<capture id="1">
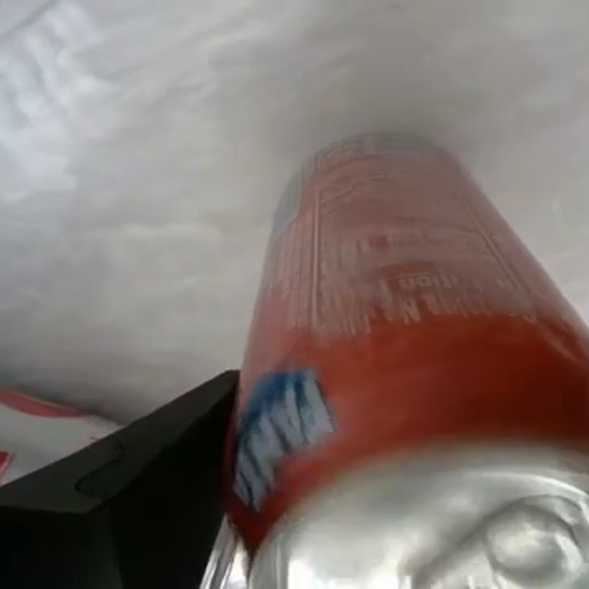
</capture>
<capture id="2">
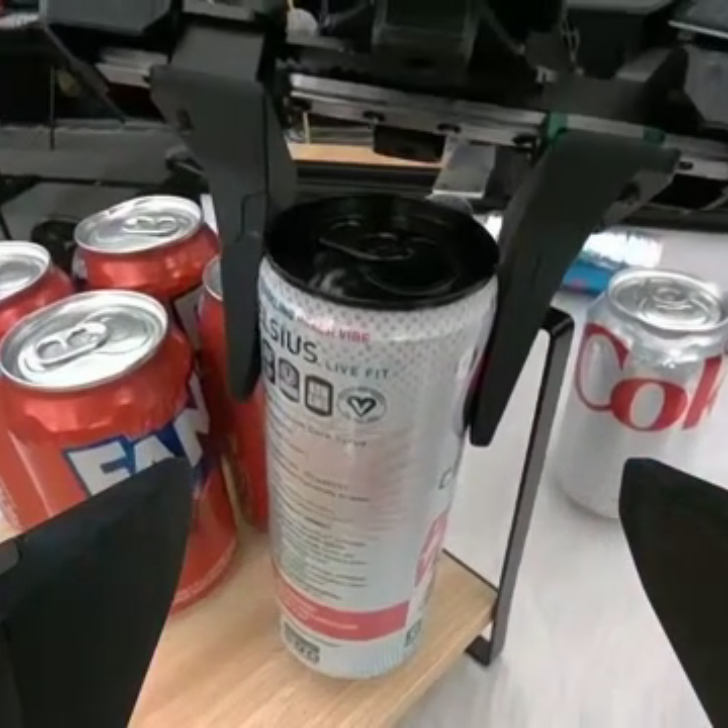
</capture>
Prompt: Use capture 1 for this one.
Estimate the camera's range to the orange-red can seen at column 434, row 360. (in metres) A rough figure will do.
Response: Around 0.06 m.

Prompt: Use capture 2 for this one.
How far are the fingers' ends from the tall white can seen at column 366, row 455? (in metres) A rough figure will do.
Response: About 0.05 m.

